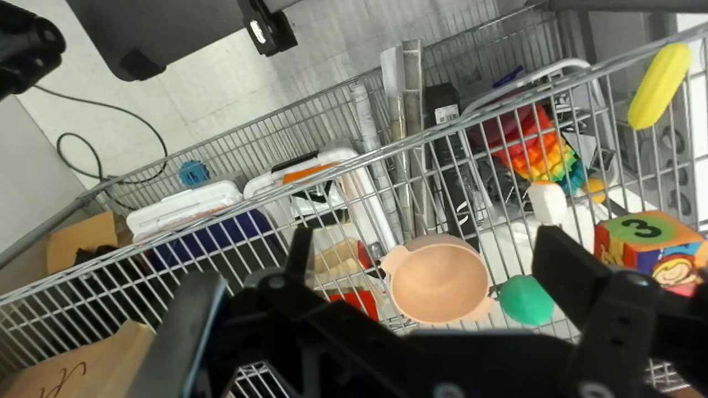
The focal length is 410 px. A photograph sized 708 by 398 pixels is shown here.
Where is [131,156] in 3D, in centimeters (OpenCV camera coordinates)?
(-68.3, -13.4, 125.1)

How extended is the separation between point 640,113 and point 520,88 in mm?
521

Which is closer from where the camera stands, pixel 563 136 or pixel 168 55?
pixel 168 55

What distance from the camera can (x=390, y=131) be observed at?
42.63 inches

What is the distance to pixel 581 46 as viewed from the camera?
38.19 inches

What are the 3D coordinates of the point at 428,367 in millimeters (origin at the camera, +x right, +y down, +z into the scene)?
(14, 31, 75)

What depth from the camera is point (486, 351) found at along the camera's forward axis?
91 mm

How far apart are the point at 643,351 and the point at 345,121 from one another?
108.3cm

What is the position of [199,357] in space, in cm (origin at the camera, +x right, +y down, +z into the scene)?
(-3.3, 3.4, 8.8)

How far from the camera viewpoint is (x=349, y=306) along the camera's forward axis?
9.8 cm

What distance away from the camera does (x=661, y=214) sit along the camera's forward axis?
1.609 ft

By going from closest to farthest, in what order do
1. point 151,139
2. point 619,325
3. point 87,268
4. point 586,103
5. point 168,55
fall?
point 619,325 < point 168,55 < point 87,268 < point 586,103 < point 151,139

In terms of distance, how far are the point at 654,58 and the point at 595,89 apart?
0.532 meters

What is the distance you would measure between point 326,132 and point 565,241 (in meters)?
1.043

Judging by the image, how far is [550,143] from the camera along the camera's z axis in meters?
0.838

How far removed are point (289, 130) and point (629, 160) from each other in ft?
2.807

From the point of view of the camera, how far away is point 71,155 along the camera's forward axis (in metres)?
1.246

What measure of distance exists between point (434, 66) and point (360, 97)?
20.3cm

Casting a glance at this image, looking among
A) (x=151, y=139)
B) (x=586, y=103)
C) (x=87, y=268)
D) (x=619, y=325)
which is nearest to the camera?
(x=619, y=325)

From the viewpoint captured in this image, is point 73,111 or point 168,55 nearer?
point 168,55

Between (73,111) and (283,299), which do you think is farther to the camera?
(73,111)

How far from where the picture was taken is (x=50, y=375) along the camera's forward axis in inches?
23.64

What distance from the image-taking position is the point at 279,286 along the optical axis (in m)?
0.114
